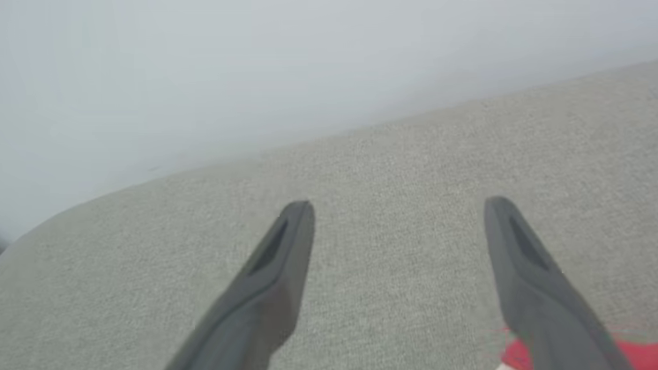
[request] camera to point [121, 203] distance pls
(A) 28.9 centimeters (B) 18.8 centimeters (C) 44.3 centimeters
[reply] (C) 44.3 centimeters
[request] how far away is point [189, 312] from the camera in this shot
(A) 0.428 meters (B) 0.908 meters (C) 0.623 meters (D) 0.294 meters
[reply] (D) 0.294 meters
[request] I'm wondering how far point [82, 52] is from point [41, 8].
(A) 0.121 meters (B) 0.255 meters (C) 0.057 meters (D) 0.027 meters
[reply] (C) 0.057 meters
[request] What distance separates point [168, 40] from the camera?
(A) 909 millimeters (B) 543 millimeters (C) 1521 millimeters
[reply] (B) 543 millimeters
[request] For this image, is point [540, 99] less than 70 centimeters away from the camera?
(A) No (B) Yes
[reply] (B) Yes
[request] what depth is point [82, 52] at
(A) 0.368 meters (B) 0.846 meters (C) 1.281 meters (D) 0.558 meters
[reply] (D) 0.558 meters
